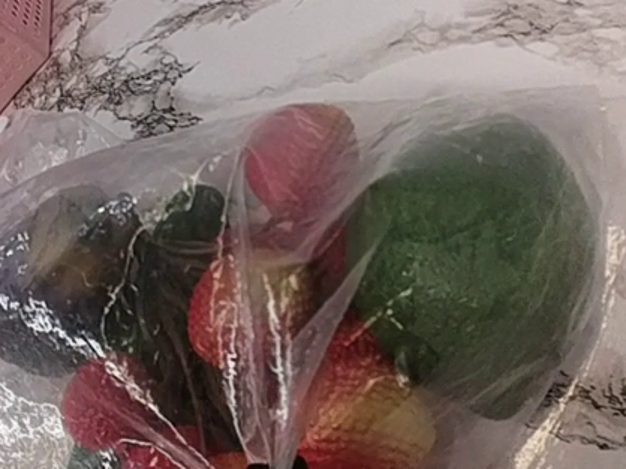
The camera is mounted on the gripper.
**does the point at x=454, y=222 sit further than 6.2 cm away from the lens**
Yep.

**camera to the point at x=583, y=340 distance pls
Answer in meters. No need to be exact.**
0.15 m.

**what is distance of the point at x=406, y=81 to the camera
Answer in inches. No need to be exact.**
9 in.

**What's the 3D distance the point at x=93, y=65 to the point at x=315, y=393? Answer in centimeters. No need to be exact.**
38 cm.

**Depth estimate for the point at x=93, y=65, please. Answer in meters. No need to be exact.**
0.39 m.

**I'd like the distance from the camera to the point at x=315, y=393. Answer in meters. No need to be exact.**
0.11 m.

